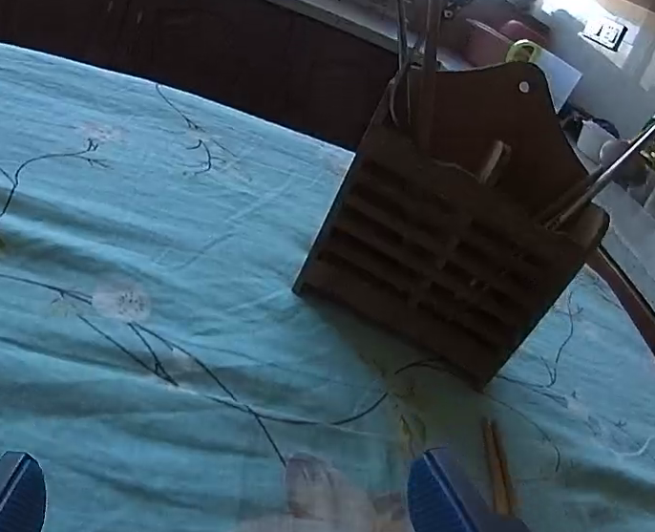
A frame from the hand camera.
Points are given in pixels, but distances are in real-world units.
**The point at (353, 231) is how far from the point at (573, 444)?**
about 0.209 metres

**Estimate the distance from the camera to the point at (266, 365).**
about 0.290 metres

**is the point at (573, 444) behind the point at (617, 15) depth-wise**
no

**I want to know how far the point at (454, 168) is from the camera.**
about 0.311 metres

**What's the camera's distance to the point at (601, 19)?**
about 1.614 metres

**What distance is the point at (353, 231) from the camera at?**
about 0.337 metres

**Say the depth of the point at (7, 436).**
about 0.189 metres

